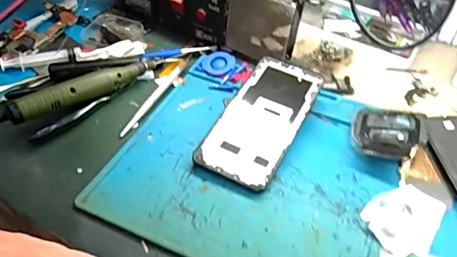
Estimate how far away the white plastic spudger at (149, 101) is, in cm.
45.7
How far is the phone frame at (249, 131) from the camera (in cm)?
42.9
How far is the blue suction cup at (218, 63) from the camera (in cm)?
50.1
